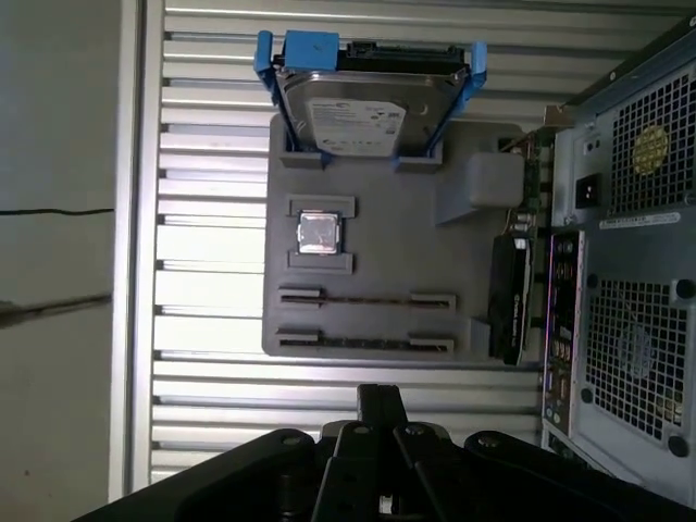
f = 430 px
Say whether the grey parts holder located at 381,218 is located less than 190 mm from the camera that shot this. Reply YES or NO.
NO.
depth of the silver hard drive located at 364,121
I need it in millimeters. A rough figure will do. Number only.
275
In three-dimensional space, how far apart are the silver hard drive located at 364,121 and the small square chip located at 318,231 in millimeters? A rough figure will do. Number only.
107
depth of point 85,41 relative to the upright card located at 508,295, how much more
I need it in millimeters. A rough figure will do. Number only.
836
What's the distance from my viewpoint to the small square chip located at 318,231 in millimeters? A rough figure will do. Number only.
352
